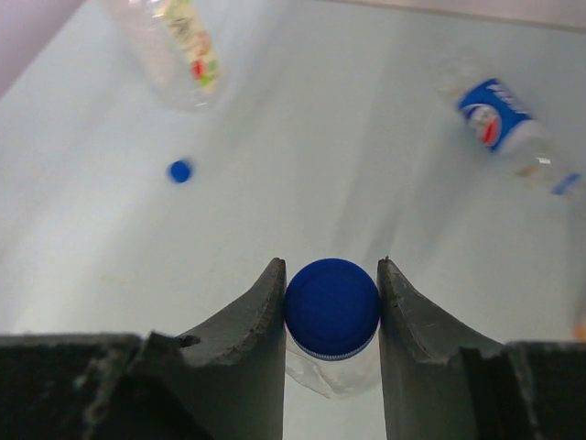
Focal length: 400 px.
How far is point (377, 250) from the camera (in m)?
0.46
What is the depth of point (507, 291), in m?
0.42
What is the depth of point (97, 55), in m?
0.68
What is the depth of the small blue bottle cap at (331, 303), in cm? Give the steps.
Physical size: about 3.0 cm
Edge pixels: (329, 258), (335, 359)
Size in pixels = sqrt((335 - 329)^2 + (359 - 258)^2) = 101 px
Distance = focal length * physical size / size in pixels = 400 * 3.0 / 101 = 11.9 cm
